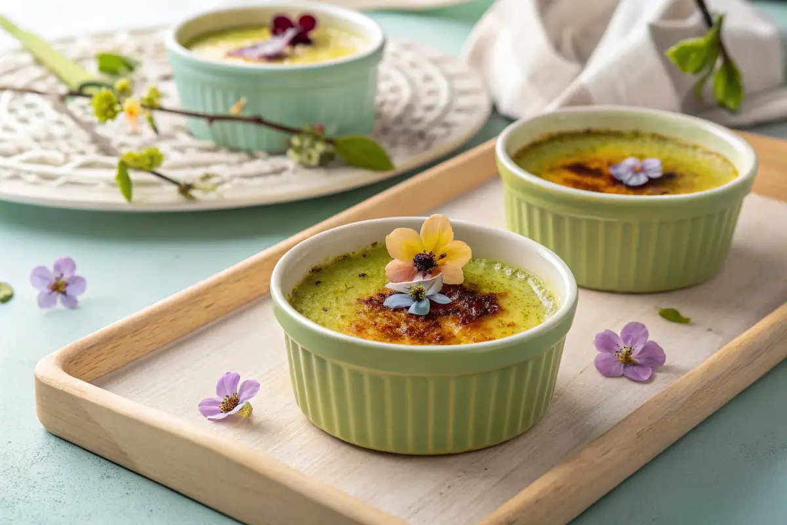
From where the picture was taken, the point at 526,76 is about 721mm away.
From where the picture was taken, the matcha crème brûlée at 422,291 is about 469mm away.
From where the picture was taken, the point at 702,399 is about 480mm away.
From where the picture was taken, the green leaf at 363,153 is about 640mm away.
From where the picture was taken, the purple edible flower at 279,39 is about 689mm away.
From where the picture was taken, the small blue flower at 416,295 is about 469mm away.
Along the camera's viewing axis, the point at 184,201 is 606mm out.
